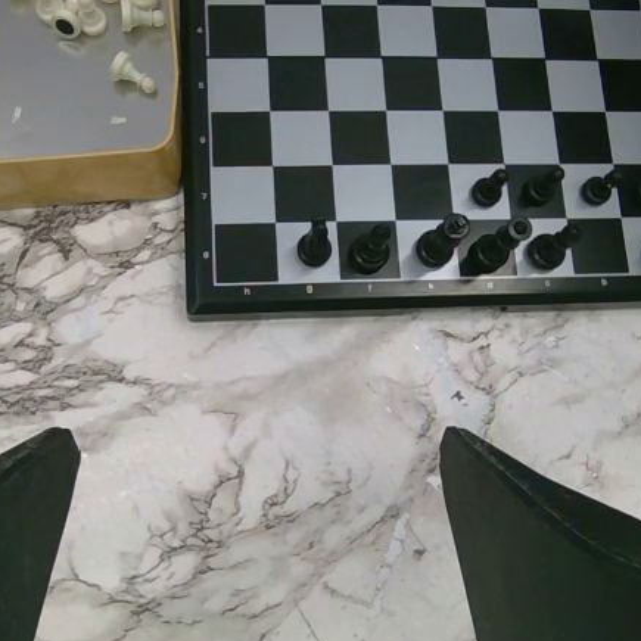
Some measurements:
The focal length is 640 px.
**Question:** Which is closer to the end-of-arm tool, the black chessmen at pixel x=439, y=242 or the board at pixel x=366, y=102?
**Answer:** The black chessmen.

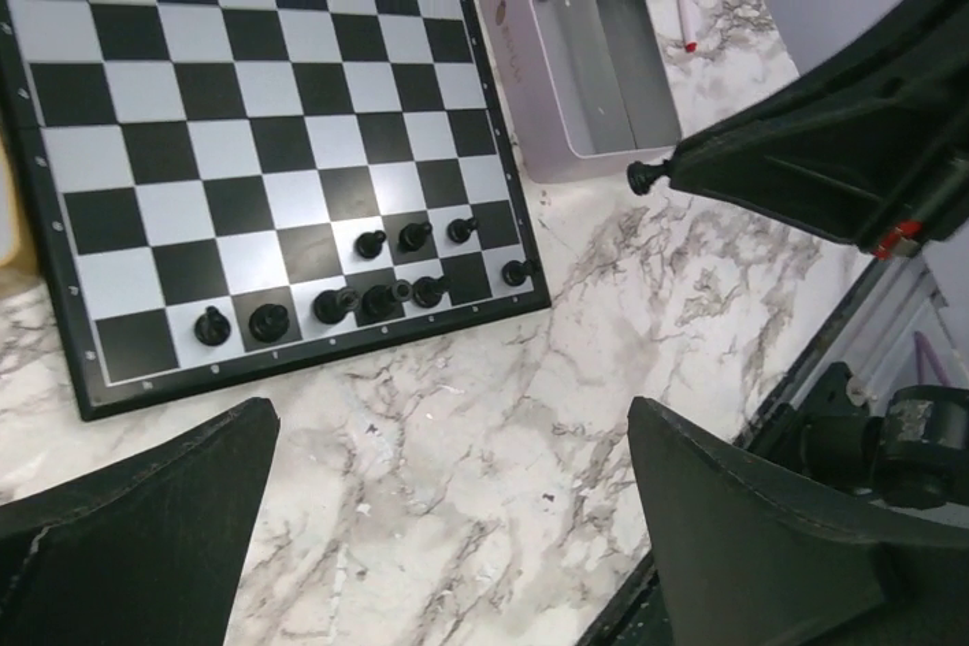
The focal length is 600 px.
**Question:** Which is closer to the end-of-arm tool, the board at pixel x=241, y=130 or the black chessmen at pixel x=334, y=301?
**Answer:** The black chessmen.

